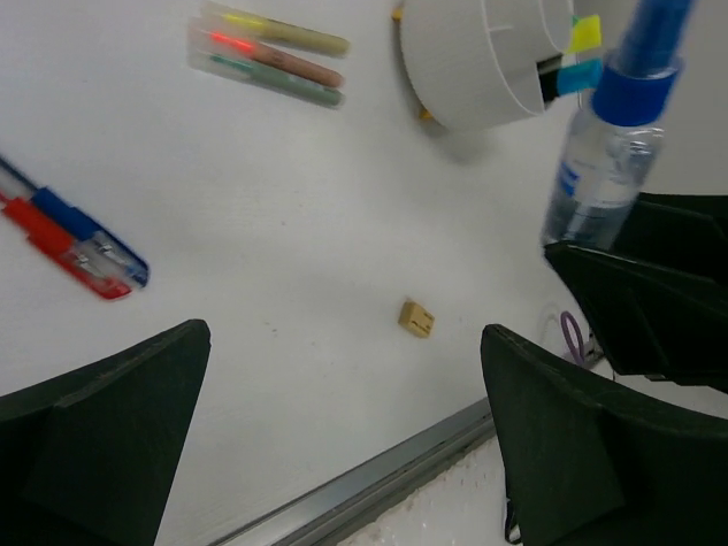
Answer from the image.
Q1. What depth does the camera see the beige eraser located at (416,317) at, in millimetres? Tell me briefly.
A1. The depth of the beige eraser located at (416,317) is 394 mm.

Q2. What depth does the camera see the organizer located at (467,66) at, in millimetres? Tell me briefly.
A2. The depth of the organizer located at (467,66) is 347 mm.

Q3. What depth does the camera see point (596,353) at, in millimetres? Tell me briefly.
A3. The depth of point (596,353) is 737 mm.

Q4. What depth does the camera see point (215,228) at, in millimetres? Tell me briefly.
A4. The depth of point (215,228) is 273 mm.

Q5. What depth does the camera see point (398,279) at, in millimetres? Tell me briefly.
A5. The depth of point (398,279) is 394 mm.

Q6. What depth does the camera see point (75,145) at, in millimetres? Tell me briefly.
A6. The depth of point (75,145) is 220 mm.

